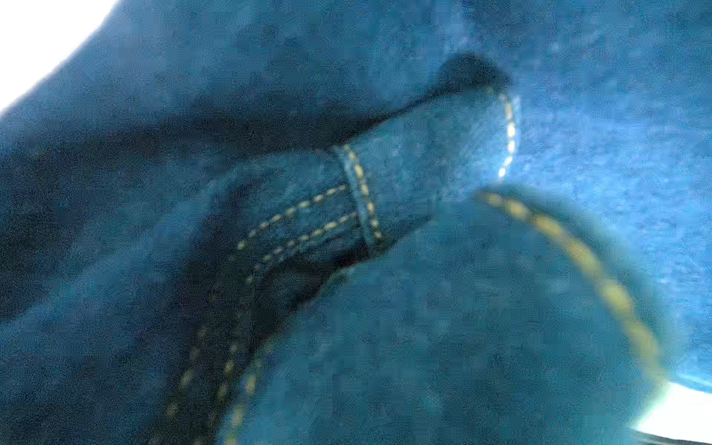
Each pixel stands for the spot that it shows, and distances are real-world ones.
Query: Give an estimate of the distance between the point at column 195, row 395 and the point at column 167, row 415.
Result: 0.3 in
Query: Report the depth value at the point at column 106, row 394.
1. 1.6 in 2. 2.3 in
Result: 2.
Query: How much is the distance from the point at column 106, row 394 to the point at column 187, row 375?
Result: 0.7 in
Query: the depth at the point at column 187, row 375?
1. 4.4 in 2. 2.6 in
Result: 2.
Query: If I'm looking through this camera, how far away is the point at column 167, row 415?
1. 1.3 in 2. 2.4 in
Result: 2.
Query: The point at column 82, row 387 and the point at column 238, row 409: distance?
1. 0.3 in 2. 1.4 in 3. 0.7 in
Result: 2.
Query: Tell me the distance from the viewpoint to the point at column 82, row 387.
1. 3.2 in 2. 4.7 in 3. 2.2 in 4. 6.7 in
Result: 3.
